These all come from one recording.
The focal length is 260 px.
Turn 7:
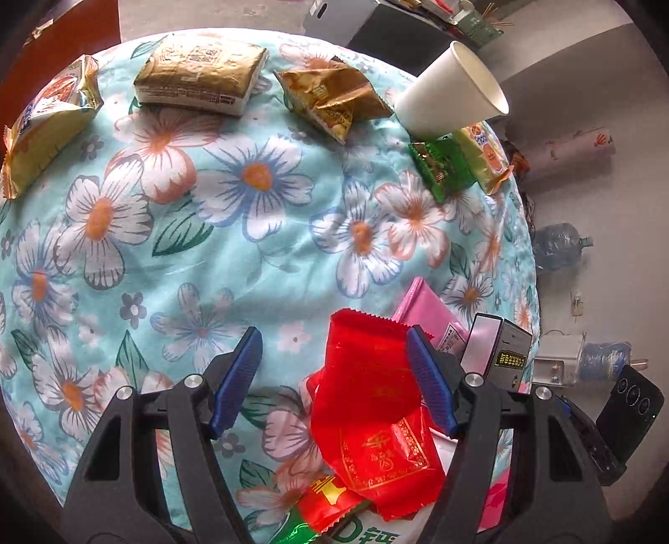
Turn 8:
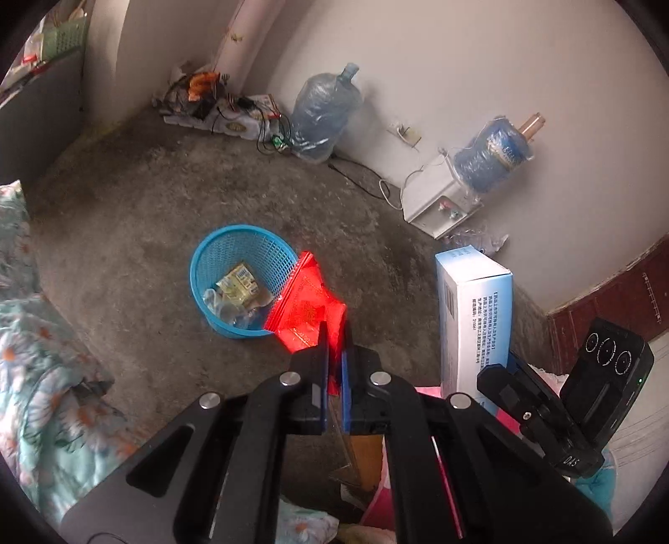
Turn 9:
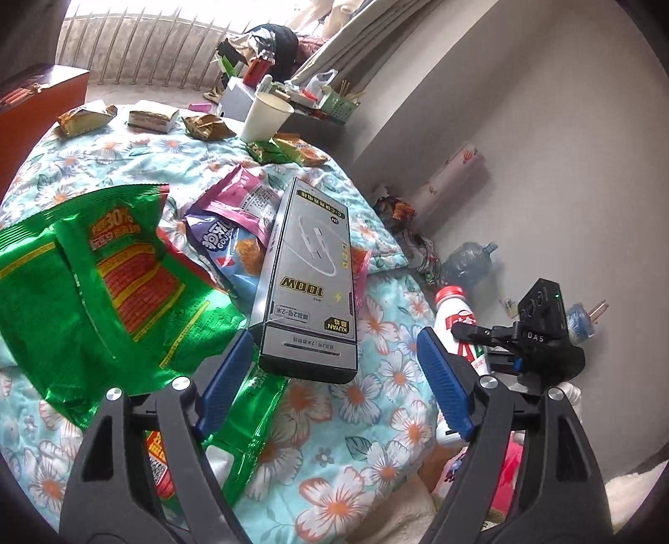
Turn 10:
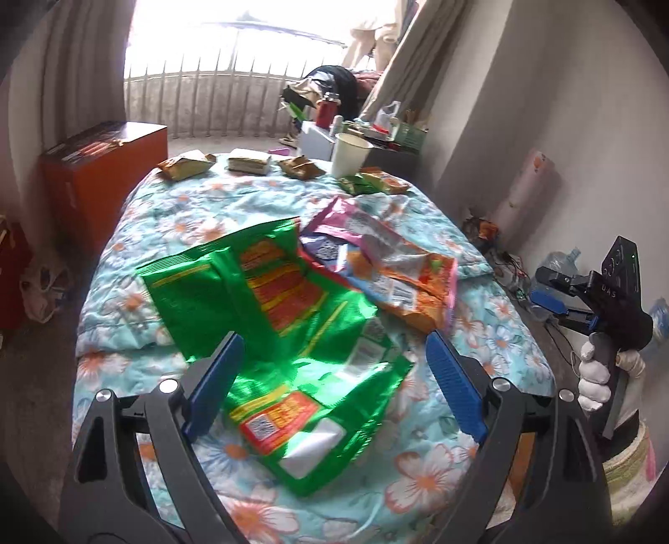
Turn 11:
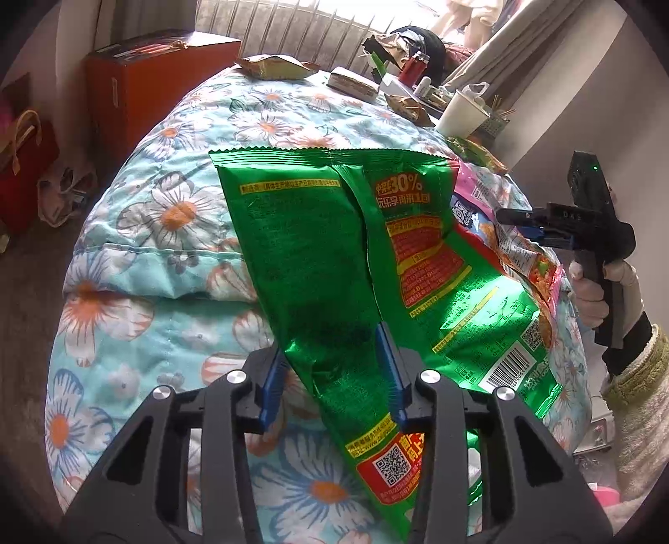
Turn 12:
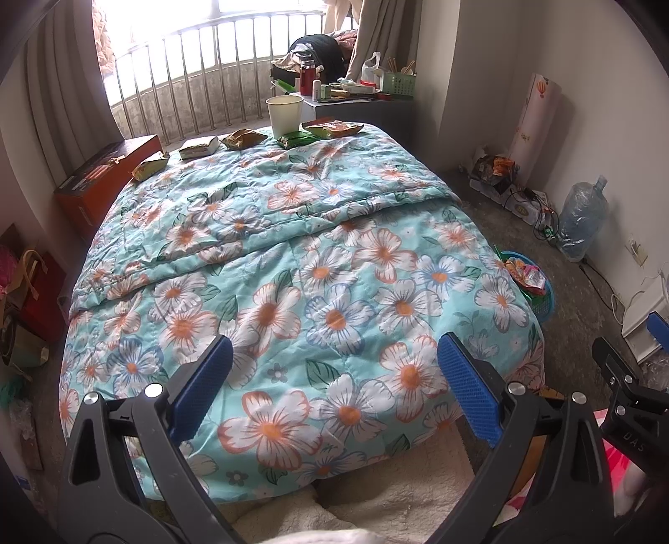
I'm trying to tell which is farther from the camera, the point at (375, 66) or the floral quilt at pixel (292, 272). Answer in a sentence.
Checking the point at (375, 66) against the floral quilt at pixel (292, 272), the farther from the camera turns out to be the point at (375, 66).
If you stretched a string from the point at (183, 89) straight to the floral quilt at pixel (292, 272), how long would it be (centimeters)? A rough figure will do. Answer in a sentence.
The floral quilt at pixel (292, 272) lies at a distance from the point at (183, 89) of about 232 centimeters.
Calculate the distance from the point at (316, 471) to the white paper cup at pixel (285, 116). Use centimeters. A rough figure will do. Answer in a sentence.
The estimated distance from the white paper cup at pixel (285, 116) to the point at (316, 471) is 54 centimeters.
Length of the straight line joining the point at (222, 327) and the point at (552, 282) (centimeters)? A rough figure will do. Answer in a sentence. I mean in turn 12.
The vector from the point at (222, 327) to the point at (552, 282) has a length of 129 centimeters.
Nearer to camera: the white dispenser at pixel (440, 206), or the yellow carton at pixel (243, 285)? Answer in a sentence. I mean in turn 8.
The white dispenser at pixel (440, 206) and the yellow carton at pixel (243, 285) differ in depth, and the closer of them is the yellow carton.
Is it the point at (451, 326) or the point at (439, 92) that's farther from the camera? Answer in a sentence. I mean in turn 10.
From the camera's viewpoint, the farther of the point at (451, 326) and the point at (439, 92) is the point at (439, 92).
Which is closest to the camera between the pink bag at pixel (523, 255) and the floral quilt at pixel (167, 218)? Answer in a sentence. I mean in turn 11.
Between the pink bag at pixel (523, 255) and the floral quilt at pixel (167, 218), the one closer to the camera is the floral quilt.
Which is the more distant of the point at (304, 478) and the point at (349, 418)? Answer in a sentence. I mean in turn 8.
Ranking the point at (304, 478) and the point at (349, 418) by depth, the farther comes out as the point at (304, 478).
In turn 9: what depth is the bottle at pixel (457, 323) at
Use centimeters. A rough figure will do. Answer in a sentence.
The camera sees the bottle at pixel (457, 323) at a depth of 24 centimeters.
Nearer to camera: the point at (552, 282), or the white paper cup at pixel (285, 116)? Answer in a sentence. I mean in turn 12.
Of the point at (552, 282) and the white paper cup at pixel (285, 116), nearest the camera position is the white paper cup at pixel (285, 116).
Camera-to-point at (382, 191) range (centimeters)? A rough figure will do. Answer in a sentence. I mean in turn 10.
Measured from the camera, the point at (382, 191) is 51 centimeters away.
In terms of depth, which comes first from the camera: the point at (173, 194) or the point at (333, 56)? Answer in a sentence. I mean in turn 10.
In the depth comparison of the point at (173, 194) and the point at (333, 56), the closer one is the point at (173, 194).
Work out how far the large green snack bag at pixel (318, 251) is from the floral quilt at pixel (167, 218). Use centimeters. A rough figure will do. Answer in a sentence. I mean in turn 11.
Between the large green snack bag at pixel (318, 251) and the floral quilt at pixel (167, 218), the distance is 9 centimeters.
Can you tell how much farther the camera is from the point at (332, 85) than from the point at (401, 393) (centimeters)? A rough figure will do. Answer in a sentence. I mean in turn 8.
With the point at (401, 393) set to zero depth, the point at (332, 85) sits at 79 centimeters.
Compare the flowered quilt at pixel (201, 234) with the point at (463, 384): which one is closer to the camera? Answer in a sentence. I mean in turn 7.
For the flowered quilt at pixel (201, 234) versus the point at (463, 384), closer to the camera is the point at (463, 384).
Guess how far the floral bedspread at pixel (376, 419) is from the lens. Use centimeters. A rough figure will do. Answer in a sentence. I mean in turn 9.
Seen from the camera, the floral bedspread at pixel (376, 419) lies at a depth of 22 centimeters.
